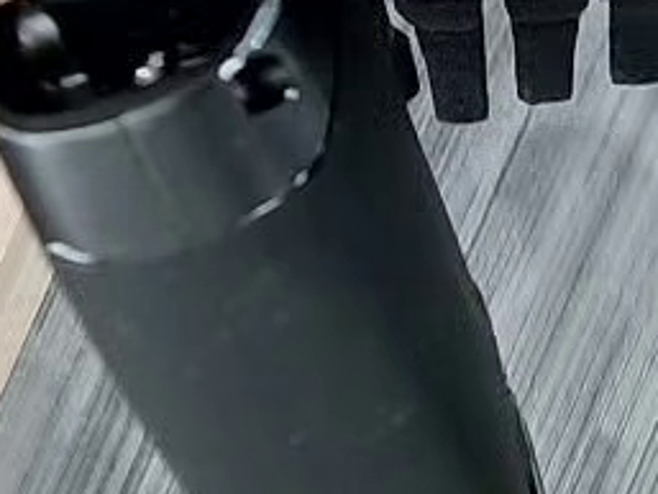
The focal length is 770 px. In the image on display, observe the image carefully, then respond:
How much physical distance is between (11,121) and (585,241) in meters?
0.55

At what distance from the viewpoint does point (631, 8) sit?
0.11 m

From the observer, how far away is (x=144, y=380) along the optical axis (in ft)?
0.24

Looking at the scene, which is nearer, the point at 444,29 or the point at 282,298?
the point at 282,298

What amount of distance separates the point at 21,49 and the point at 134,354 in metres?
0.03

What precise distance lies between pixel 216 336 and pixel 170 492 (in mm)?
655

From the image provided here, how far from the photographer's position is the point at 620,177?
21.89 inches

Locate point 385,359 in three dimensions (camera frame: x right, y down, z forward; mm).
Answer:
(5, 10, 74)

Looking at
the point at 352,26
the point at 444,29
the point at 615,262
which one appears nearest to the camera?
the point at 352,26

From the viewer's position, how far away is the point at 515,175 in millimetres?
585

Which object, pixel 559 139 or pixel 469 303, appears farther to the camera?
pixel 559 139

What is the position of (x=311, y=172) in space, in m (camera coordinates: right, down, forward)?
(-0.001, -0.006, 0.065)

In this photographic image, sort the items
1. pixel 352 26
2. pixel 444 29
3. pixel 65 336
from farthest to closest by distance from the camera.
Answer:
1. pixel 65 336
2. pixel 444 29
3. pixel 352 26

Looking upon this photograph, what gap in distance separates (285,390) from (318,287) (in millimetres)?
10

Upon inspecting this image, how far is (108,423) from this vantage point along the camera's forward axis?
0.70 metres

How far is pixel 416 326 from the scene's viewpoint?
0.250ft

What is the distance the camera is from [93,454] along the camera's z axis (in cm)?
70.9

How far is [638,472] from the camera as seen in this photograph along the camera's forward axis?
1.819 ft

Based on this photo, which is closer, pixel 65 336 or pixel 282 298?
pixel 282 298

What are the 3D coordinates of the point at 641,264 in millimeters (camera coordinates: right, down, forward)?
(230, 14, 552)

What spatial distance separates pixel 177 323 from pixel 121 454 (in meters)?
0.67

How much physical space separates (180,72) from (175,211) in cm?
1.1

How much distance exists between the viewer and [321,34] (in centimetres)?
6.4
